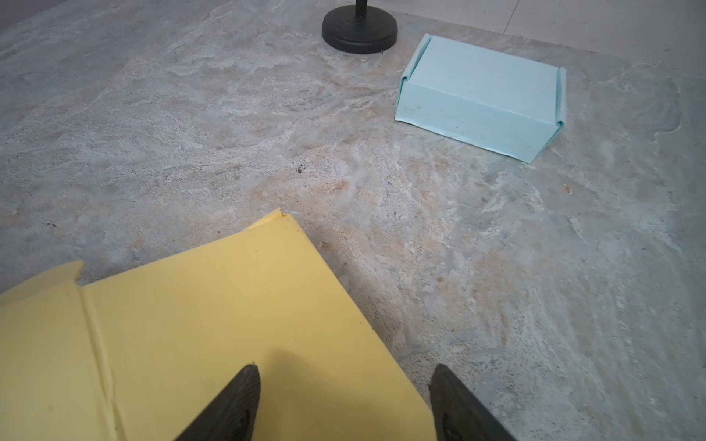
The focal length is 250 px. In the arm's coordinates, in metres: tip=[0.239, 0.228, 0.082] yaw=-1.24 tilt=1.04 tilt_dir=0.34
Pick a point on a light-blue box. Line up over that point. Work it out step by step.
Light-blue box: at (489, 98)
Going straight down, the gripper lands at: (337, 383)
Offset right in the image ≈ 0.148 m
Offset up in the image ≈ 0.229 m
Image right, in the arm's axes = (cos(yaw), sin(yaw)) = (cos(-1.24), sin(-1.24)) = (0.325, -0.946)
Image up, in the arm's axes = (-sin(yaw), cos(yaw)) = (0.946, 0.325)
Move = offset right * image right + offset up * image up = 0.148 * (0.325, -0.946) + 0.229 * (0.946, 0.325) = (0.265, -0.066) m
New position = tip + move = (0.239, 0.228) + (0.265, -0.066) = (0.504, 0.162) m
Distance to move = sqrt(0.265^2 + (-0.066)^2) = 0.273 m
Lined up before the move (within 0.02 m)? 0.273 >= 0.02, so no
